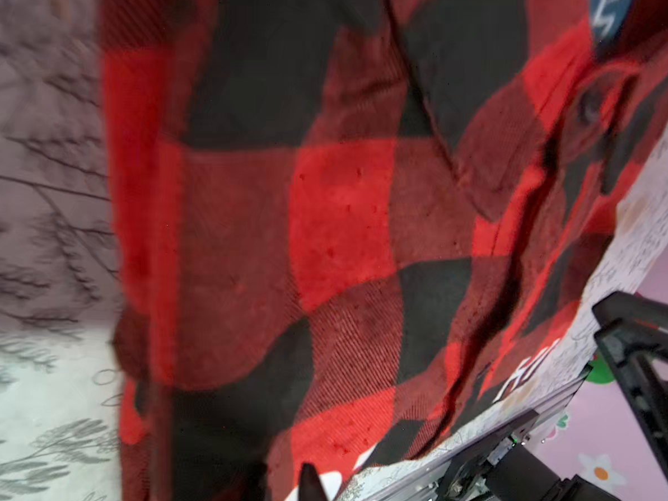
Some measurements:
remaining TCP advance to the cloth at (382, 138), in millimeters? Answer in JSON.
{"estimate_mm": 24}

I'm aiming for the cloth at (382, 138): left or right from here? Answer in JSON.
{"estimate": "right"}

